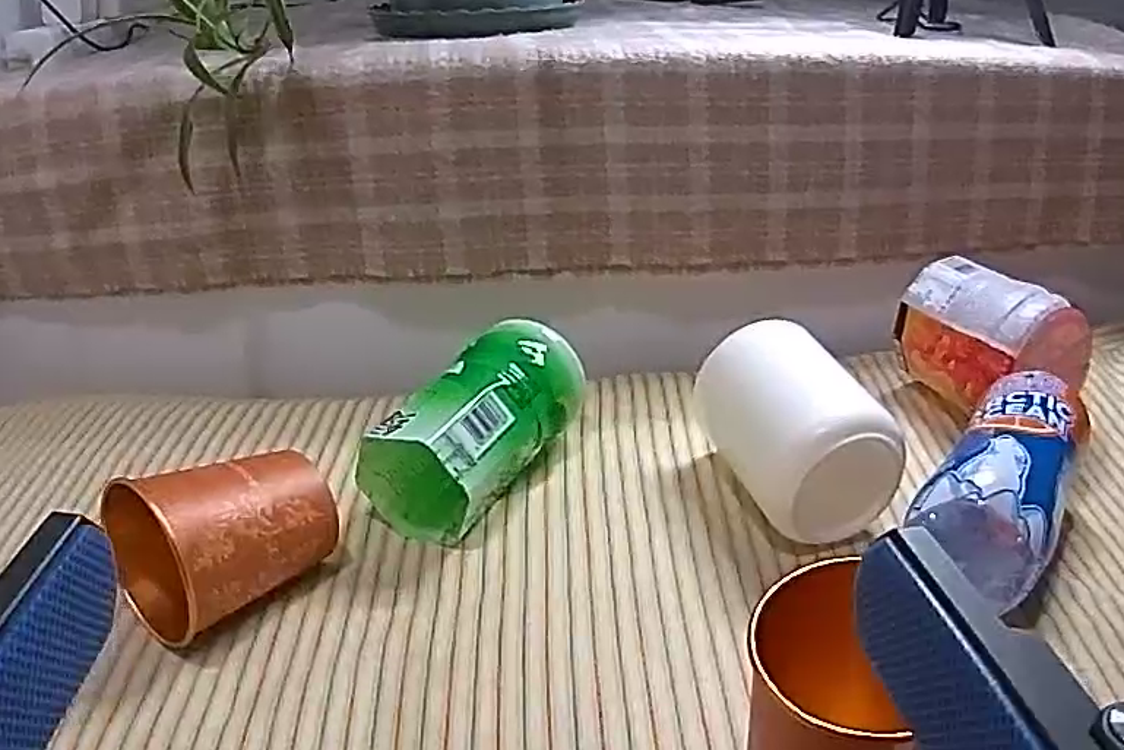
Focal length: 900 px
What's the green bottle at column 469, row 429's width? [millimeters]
about 59 mm
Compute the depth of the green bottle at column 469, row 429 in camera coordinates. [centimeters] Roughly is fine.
about 39 cm
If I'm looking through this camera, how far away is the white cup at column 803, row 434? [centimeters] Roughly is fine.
about 35 cm
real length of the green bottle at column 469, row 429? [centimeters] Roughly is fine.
about 13 cm
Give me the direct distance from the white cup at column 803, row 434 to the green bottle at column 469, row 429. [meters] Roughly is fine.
about 0.14 m
